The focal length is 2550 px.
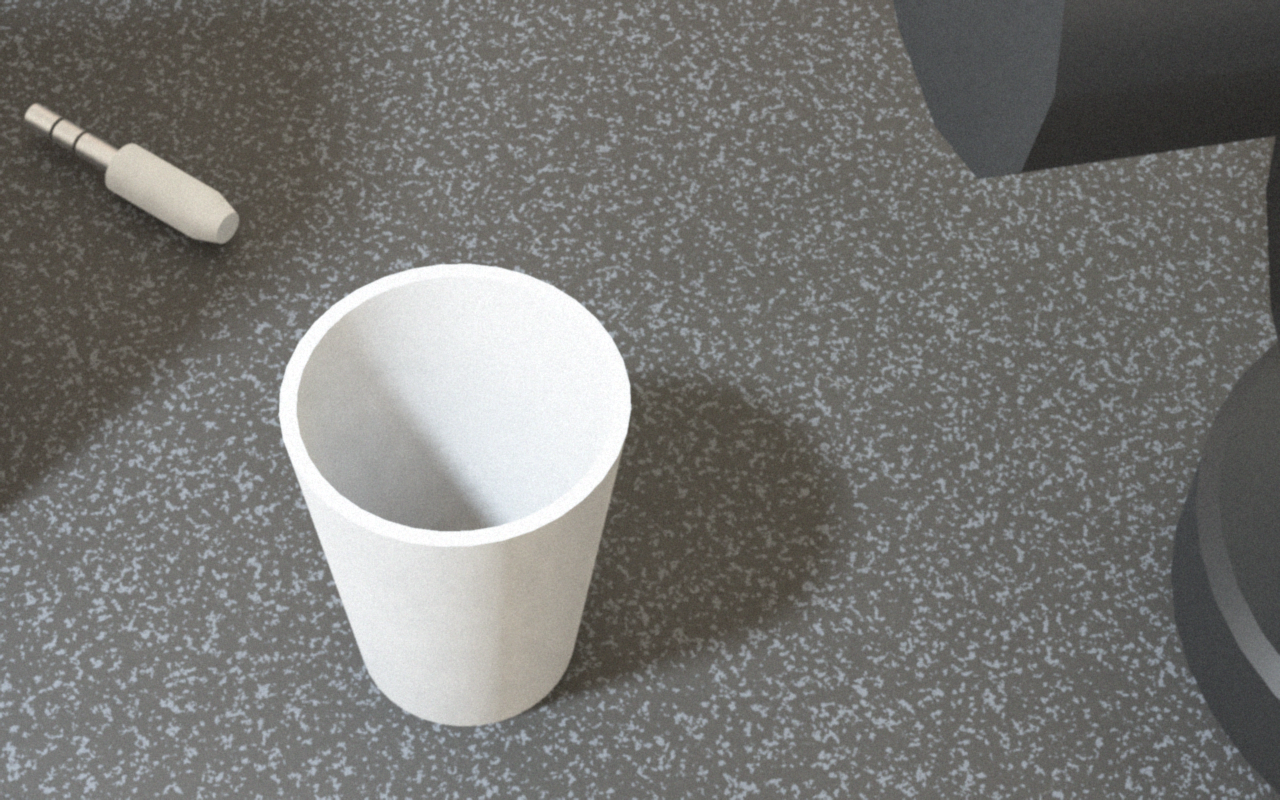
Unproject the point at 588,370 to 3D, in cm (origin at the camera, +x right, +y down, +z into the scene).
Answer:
(-1.0, -0.6, 49.8)

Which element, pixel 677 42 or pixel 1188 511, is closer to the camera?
pixel 1188 511

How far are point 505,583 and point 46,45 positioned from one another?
0.805ft

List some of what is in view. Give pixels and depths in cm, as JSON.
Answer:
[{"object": "plug", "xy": [144, 179], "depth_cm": 60.8}]

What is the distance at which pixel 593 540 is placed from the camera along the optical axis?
0.50 metres

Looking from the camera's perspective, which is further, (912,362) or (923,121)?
(923,121)

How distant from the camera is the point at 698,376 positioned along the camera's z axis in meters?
0.59

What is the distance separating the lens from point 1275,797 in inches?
20.90

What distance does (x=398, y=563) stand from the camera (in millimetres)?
472

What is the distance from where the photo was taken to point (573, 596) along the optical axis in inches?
20.00

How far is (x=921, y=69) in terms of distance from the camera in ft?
1.46

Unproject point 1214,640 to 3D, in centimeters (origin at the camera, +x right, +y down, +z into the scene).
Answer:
(11.9, 5.0, 52.8)

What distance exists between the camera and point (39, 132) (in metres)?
0.62

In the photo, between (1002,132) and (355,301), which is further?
(355,301)

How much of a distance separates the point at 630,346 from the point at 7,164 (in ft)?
0.53

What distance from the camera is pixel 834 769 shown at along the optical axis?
0.53m

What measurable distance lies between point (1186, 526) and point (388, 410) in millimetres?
172

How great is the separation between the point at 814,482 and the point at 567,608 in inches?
3.45
